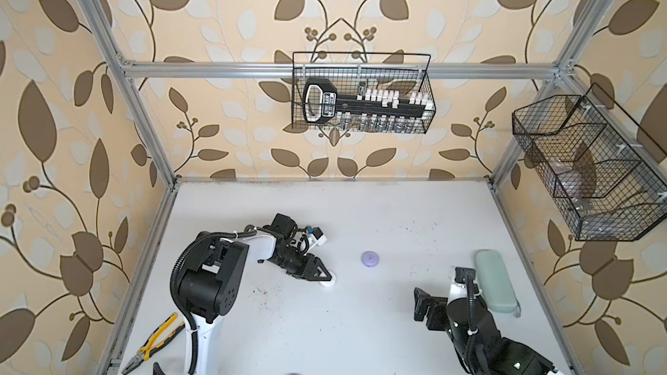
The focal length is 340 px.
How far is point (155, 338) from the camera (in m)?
0.871
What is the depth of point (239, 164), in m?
1.215
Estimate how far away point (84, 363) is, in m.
0.827
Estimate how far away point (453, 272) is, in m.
0.693
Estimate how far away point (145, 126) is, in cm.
106.2
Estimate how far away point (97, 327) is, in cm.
85.0
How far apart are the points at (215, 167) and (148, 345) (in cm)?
63.3
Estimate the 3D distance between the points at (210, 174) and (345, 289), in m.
0.658
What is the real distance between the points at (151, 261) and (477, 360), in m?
0.911
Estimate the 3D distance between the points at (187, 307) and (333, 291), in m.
0.467
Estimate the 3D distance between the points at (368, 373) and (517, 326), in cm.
41.8
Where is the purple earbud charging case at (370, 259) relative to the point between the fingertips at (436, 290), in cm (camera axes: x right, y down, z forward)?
-11.8, -4.6, 20.9
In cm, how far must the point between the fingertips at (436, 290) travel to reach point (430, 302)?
9.5
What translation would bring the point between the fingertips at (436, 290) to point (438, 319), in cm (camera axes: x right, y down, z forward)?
-2.8, 3.9, -9.1
